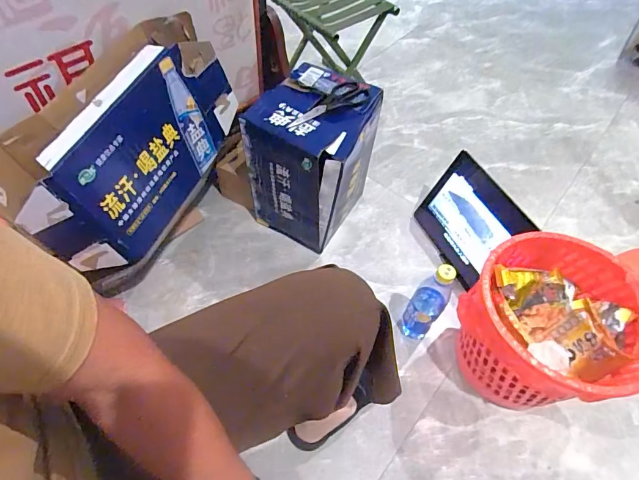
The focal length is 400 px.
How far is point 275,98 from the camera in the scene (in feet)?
2.759

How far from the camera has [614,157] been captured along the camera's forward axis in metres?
1.323

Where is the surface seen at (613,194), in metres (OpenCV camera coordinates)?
(0.857, -0.134, 1.216)

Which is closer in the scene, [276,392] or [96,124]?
[276,392]

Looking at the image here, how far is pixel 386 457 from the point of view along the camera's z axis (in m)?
0.745

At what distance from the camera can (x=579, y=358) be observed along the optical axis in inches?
26.07

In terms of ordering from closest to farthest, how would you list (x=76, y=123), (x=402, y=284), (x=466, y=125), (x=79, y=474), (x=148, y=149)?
(x=79, y=474), (x=76, y=123), (x=148, y=149), (x=402, y=284), (x=466, y=125)

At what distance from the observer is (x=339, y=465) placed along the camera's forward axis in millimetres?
729

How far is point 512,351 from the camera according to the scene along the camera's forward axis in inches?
24.35

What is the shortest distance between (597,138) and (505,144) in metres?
0.335

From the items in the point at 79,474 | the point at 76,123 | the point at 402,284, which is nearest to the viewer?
the point at 79,474

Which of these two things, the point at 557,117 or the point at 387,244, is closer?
the point at 387,244

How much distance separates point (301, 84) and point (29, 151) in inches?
21.28

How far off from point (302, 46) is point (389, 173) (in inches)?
23.90

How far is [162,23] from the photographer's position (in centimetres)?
74.4

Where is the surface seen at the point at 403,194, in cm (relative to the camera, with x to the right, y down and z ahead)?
(23.6, -13.0, 115.4)

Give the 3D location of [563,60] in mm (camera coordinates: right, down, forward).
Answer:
(1004, -740, 1708)

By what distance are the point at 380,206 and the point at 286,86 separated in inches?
16.36

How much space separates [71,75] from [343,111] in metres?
0.501

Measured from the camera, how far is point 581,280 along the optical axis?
76.5 cm

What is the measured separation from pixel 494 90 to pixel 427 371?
1.171 meters

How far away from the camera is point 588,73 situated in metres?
1.678

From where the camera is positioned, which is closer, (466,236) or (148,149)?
(148,149)
